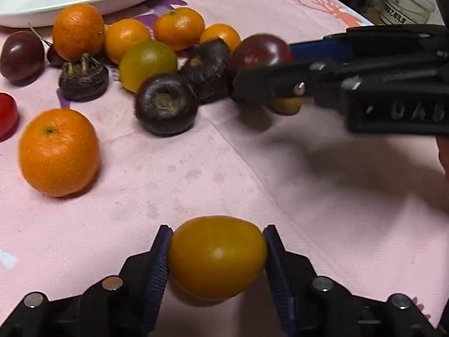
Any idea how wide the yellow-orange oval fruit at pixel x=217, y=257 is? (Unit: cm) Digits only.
3.8
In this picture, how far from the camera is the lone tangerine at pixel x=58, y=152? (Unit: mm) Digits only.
106
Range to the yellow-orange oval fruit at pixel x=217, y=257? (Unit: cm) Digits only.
9.2
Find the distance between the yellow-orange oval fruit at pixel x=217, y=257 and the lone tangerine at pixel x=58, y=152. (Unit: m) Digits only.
0.082
